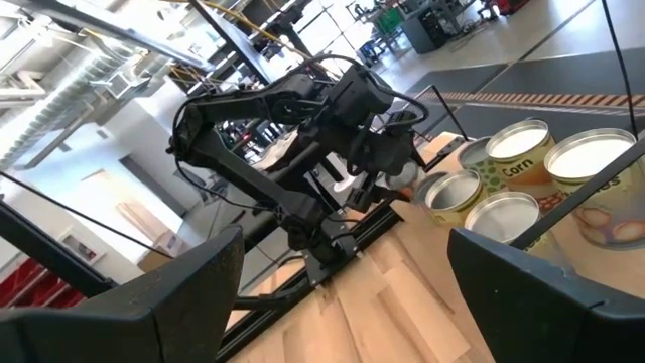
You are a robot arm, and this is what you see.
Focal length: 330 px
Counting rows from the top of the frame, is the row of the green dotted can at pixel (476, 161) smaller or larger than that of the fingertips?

The row number is smaller for the green dotted can at pixel (476, 161).

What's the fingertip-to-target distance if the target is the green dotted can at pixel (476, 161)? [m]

I estimate 0.427 m.

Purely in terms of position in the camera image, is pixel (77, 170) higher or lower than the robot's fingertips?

In the camera image, pixel (77, 170) appears higher than the robot's fingertips.

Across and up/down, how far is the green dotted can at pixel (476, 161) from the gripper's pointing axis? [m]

Move the gripper 0.216 m to the right and 0.081 m down.

